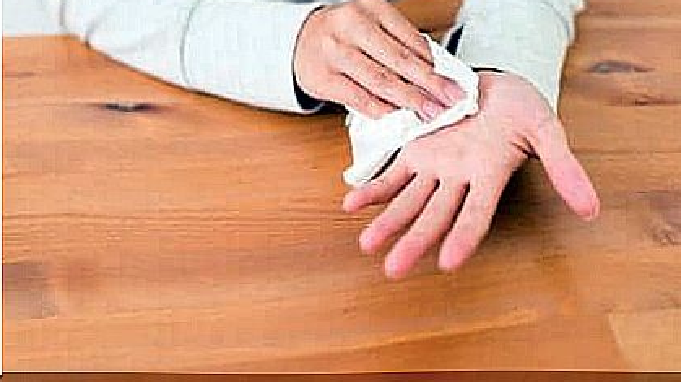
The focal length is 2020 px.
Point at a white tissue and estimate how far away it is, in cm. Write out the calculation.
Position in the image: (407, 121)
Opposite edges: (343, 173), (472, 70)
Size in the image = √((472 − 343)² + (173 − 70)²) = 165 px
Physical size ≈ 13.2 cm
Depth = focal length × physical size ÷ size in the image = 2020 × 13.2 ÷ 165 = 161.6 cm
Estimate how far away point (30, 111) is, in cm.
173.9
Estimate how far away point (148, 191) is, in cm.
161.8
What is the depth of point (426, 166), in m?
1.594
